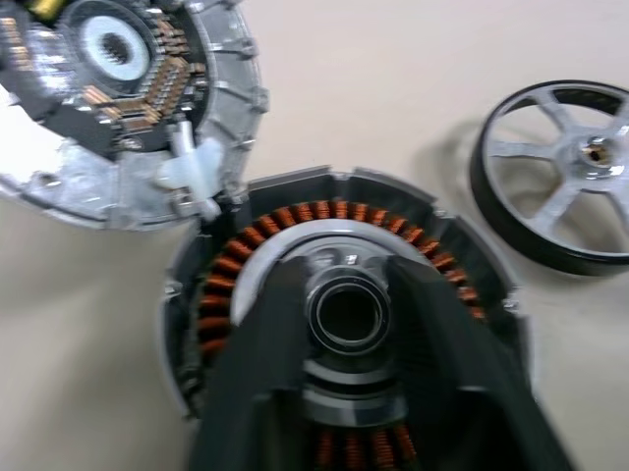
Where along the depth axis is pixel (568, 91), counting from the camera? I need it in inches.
6.3 inches
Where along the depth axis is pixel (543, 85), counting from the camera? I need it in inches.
6.3 inches
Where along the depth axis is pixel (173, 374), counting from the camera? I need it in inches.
3.2 inches
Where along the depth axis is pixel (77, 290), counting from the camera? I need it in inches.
4.6 inches
